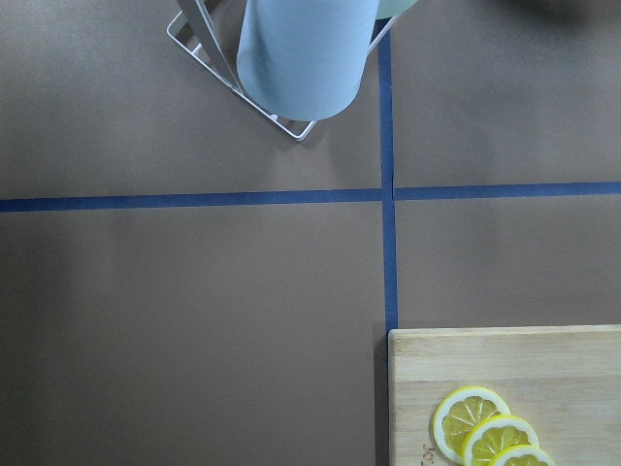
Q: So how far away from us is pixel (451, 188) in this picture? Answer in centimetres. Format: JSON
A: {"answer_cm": 35.8}
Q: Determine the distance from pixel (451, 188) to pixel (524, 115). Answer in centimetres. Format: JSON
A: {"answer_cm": 8.2}
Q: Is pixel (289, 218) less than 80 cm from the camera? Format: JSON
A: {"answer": true}
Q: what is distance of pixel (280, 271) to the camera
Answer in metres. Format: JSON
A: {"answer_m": 0.358}
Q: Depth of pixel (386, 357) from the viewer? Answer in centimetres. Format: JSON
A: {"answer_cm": 35.7}
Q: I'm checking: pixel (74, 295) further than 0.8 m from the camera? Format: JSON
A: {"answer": false}
